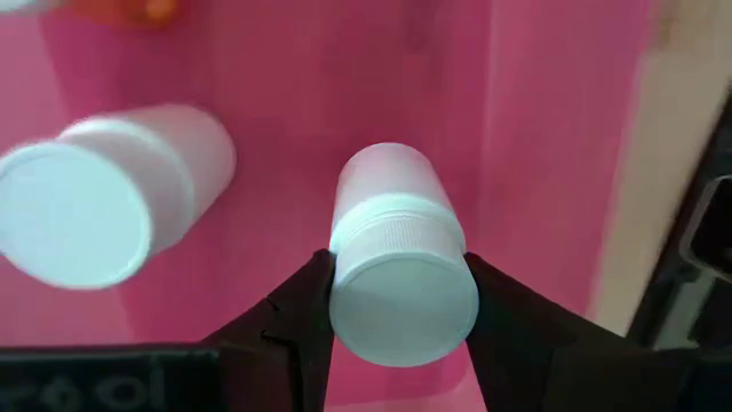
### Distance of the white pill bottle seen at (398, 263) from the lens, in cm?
8.0 cm

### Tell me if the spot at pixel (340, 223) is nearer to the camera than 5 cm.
no

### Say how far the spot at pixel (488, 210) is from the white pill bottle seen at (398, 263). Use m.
0.106 m

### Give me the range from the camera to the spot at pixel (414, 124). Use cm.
15.5 cm

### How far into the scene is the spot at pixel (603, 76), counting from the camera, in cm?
15.6 cm

